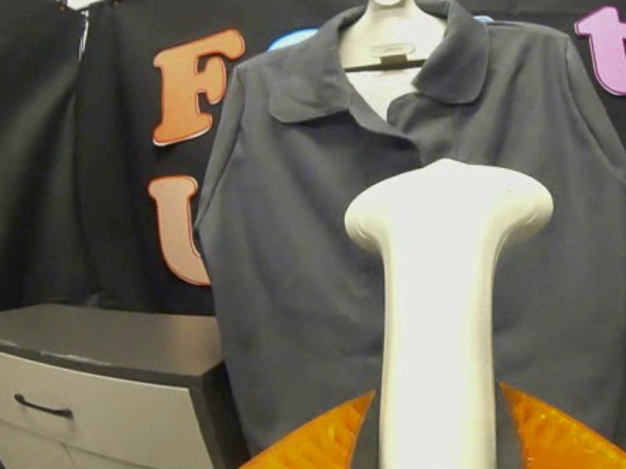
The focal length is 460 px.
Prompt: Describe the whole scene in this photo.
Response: A dark grey collared shirt hangs on a white hanger in front of a black cloth backdrop with colourful letters on it. To the left is a low cabinet with a grey top and pale drawers. A white T-shaped piece and orange gripper fingers are in the foreground.

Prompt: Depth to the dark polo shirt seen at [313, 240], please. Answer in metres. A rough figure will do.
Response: 0.45

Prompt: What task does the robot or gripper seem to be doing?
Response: Possibly handling a hanging shirt

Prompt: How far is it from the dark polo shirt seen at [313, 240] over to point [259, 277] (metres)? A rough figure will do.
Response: 0.07

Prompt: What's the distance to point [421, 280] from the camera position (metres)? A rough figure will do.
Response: 0.14

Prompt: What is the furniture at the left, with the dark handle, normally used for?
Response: Storing things in drawers

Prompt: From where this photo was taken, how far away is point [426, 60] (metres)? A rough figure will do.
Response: 0.45

